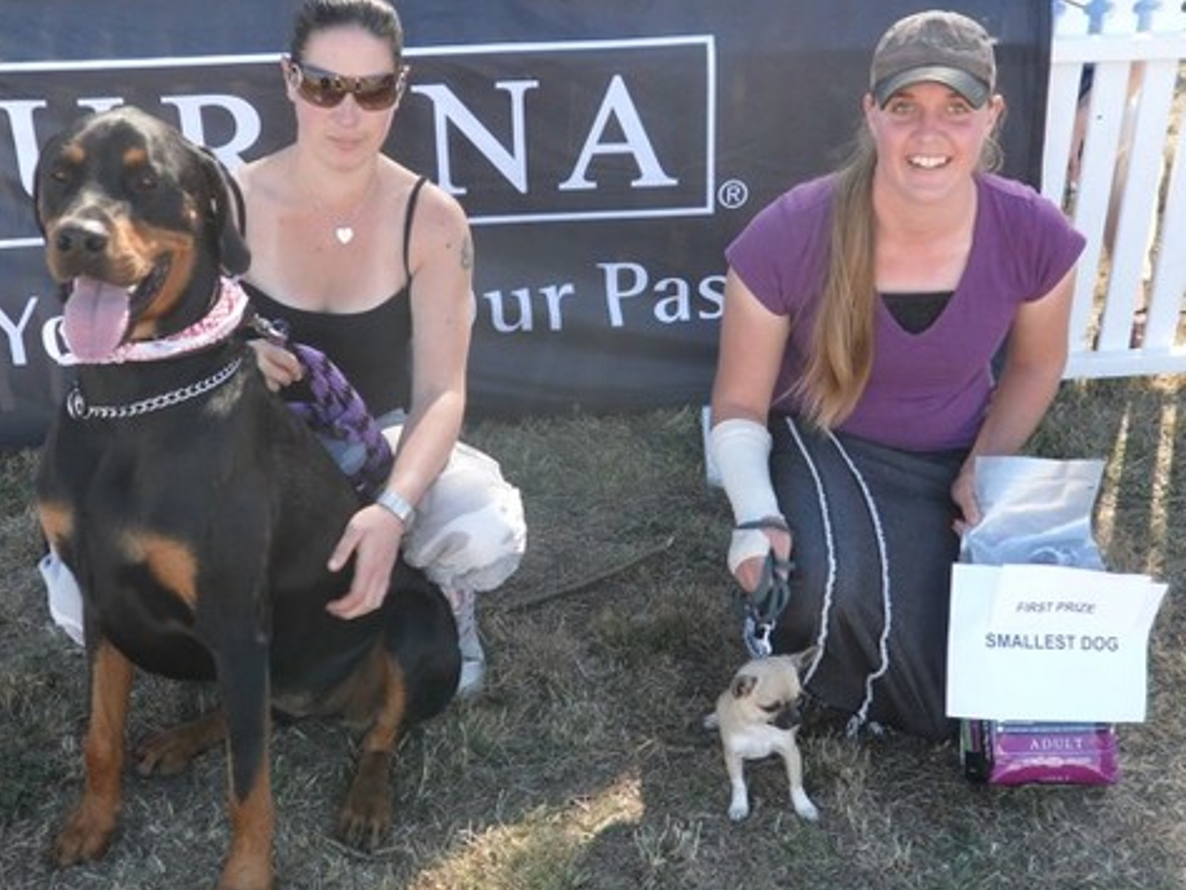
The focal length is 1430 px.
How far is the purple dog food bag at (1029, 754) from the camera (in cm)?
273.2
